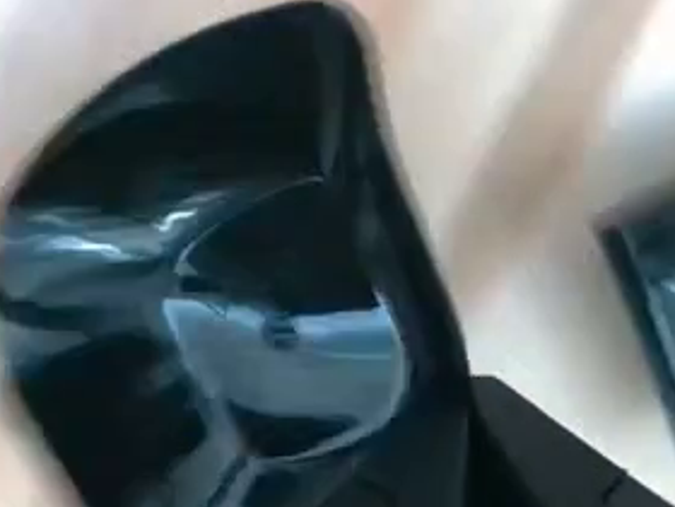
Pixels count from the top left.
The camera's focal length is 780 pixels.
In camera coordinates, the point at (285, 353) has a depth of 12.0 cm.
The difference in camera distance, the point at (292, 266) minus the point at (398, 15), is -2.1 cm.
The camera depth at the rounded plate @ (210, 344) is 12.3 cm.
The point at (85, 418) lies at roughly 13.4 cm from the camera.
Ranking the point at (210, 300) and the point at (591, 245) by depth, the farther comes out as the point at (591, 245).
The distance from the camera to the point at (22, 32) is 13.4 cm.
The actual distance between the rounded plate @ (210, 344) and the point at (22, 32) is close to 6.1 cm.
